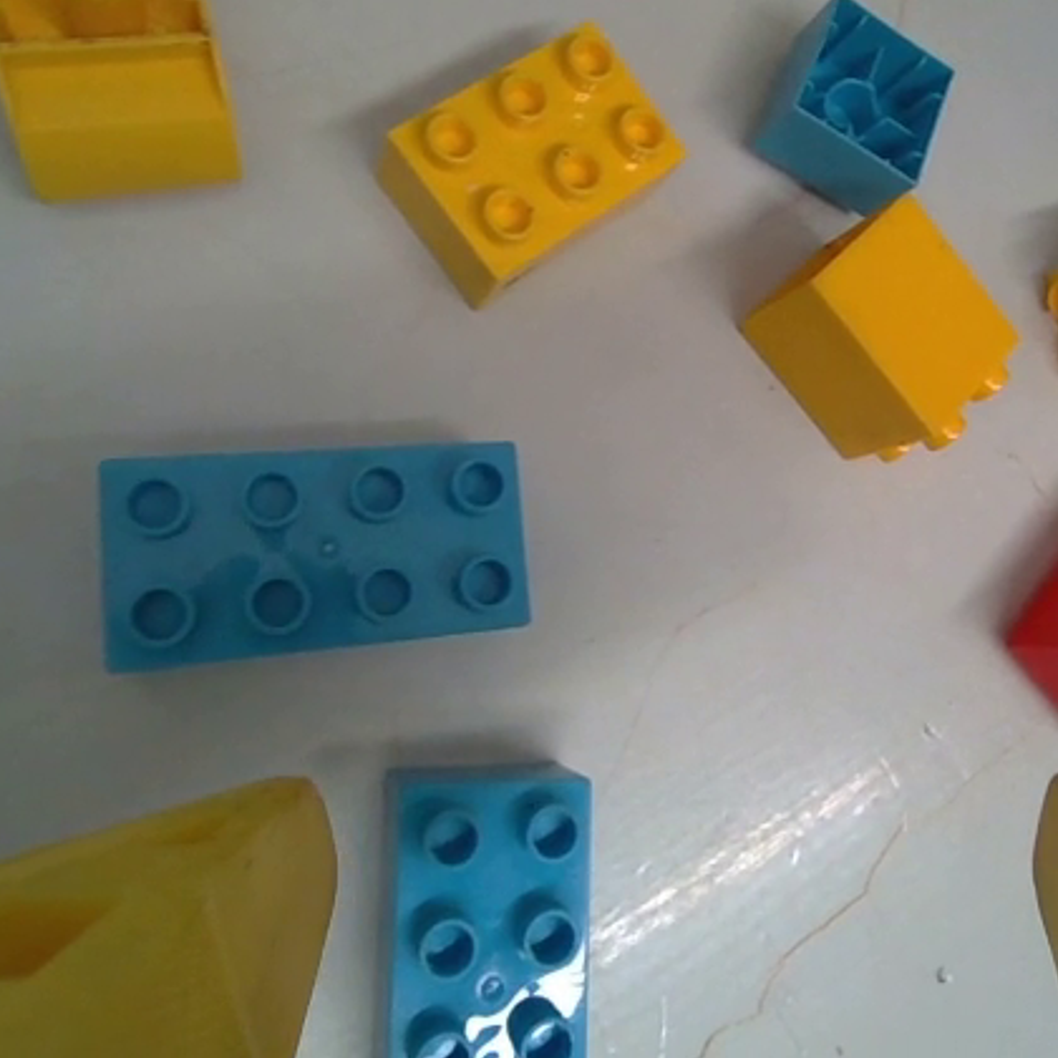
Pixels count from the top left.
Query: Which lateral direction should the long blue brick near <313, 555> be displaced in so that it is horizontally centred in the frame, the camera remaining stationary?
Result: right
Query: For the light blue brick near <484, 915> to end up at the long blue brick near <313, 555>, does it shift right or left?
Result: left
Query: is a 20 millimetres opening between the fingers too small for the long blue brick near <313, 555>?
Result: yes
Query: is the light blue brick near <484, 915> down or up from the long blue brick near <313, 555> in the frame
Result: down
